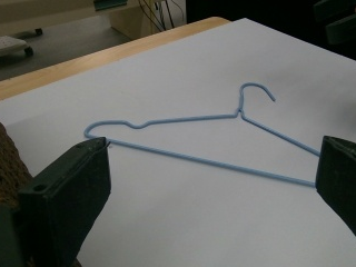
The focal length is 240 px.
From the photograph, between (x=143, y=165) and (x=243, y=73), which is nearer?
(x=143, y=165)

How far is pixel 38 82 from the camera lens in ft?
1.477

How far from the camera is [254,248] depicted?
226 millimetres

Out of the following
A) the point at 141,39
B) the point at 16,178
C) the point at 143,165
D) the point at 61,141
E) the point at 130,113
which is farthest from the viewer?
the point at 141,39

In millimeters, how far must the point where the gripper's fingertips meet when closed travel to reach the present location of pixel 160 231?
156

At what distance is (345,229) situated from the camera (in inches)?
9.35

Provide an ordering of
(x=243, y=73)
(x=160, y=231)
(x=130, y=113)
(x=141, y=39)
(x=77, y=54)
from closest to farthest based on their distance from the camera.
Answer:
(x=160, y=231) < (x=130, y=113) < (x=243, y=73) < (x=141, y=39) < (x=77, y=54)

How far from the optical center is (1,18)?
3.855 feet

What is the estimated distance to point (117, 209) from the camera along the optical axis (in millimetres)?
254

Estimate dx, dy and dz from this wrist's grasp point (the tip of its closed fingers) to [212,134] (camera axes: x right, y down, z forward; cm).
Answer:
(3.5, -0.7, 22.2)

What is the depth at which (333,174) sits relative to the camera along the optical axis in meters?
0.083

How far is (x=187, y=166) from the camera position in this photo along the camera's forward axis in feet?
0.968

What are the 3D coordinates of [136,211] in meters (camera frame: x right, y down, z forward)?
(-0.043, 0.080, 0.253)

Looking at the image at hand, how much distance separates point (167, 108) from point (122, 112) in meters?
0.067

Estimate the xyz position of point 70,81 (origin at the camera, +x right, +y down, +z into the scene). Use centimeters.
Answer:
(-18.4, -8.9, 42.1)

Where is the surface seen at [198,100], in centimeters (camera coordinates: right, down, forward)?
(3.3, -5.3, 38.8)

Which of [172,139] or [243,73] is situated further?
[243,73]

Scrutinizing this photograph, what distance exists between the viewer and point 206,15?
4.408 ft

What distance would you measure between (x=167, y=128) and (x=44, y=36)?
2049 mm

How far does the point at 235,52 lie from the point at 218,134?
0.252 metres

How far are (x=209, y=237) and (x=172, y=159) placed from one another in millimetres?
105

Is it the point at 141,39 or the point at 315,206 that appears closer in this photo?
the point at 315,206

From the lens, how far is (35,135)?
330mm

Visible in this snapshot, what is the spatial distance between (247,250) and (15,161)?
234 mm

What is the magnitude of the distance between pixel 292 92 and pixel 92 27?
2080mm

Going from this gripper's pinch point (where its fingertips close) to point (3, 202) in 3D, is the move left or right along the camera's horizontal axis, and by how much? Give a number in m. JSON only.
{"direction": "left", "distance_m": 0.099}

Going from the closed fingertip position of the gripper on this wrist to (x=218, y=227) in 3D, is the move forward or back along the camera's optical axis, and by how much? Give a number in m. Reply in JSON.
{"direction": "forward", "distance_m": 0.127}
